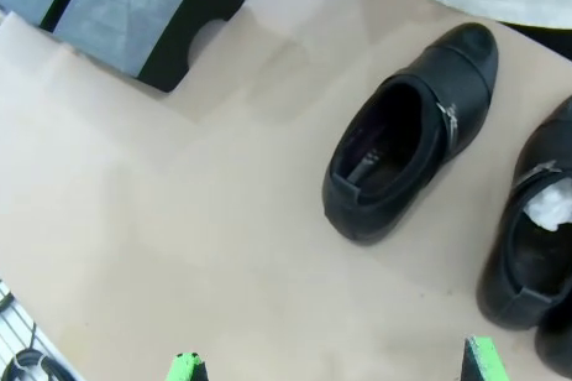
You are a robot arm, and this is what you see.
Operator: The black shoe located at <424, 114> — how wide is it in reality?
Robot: approx. 82 millimeters
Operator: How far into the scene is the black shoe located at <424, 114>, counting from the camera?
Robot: approx. 336 millimeters
